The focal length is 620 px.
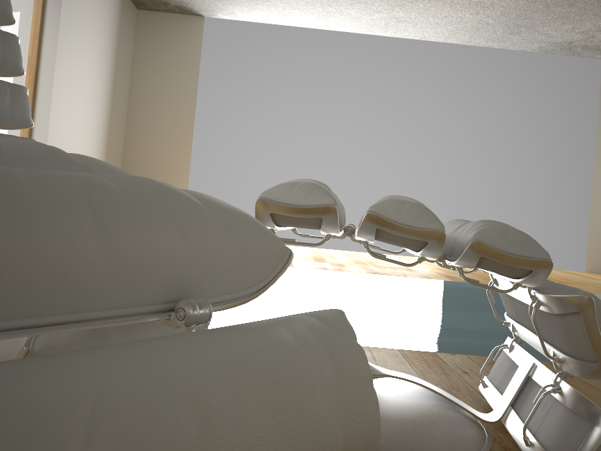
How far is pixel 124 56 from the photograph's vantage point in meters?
6.49

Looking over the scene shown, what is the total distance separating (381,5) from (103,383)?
607 centimetres

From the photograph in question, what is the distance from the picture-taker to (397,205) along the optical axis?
93cm

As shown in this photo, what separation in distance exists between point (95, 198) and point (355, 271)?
4.04 metres

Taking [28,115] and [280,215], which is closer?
[280,215]

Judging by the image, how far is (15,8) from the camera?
14.1ft

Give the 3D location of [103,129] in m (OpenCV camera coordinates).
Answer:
(-1.92, -0.94, 6.06)

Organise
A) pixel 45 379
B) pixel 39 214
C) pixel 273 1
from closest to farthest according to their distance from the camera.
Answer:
pixel 45 379, pixel 39 214, pixel 273 1

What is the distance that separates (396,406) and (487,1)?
5.20 meters

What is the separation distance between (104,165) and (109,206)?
22 cm

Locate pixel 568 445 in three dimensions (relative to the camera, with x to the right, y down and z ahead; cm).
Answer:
(40, 33, 92)

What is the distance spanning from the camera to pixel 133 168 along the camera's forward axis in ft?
22.4

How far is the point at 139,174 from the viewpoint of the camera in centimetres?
683

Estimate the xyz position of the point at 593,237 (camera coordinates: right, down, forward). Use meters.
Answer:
(3.35, 0.14, 6.95)

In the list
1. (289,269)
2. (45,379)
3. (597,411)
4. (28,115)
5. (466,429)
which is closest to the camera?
(45,379)

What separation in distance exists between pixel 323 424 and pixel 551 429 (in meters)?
0.71

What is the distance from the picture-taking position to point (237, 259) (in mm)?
510

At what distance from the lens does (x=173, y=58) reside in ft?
22.3

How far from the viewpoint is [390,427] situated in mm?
1015

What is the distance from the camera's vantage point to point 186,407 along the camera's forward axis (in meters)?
0.32

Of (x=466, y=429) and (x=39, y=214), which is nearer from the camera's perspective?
(x=39, y=214)

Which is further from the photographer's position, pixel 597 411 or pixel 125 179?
pixel 597 411

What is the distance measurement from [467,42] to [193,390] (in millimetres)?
7070
